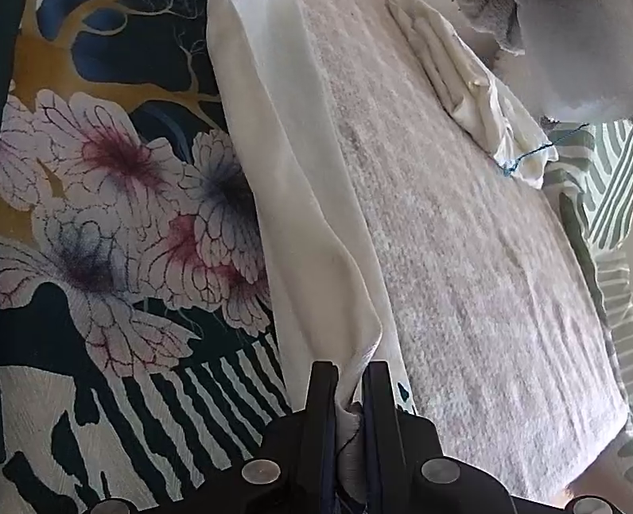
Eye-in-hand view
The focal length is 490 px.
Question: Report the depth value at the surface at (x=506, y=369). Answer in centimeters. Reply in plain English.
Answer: Looking through the camera, the surface at (x=506, y=369) is about 26.8 cm away.

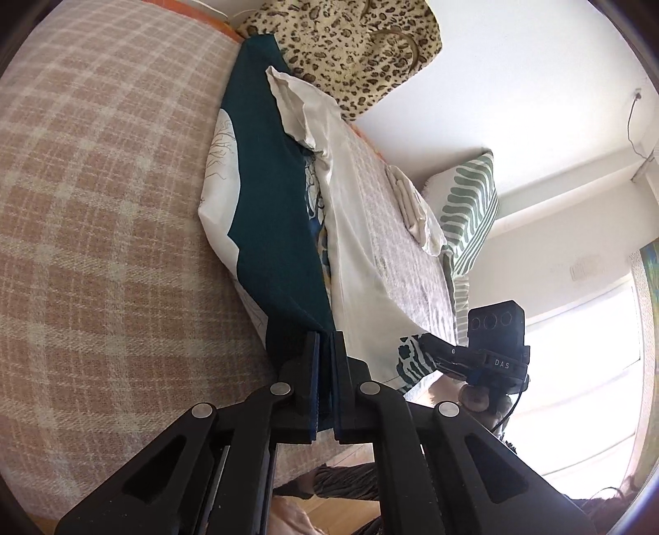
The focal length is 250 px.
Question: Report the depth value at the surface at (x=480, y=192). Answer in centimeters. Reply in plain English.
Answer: Looking through the camera, the surface at (x=480, y=192) is about 85.2 cm away.

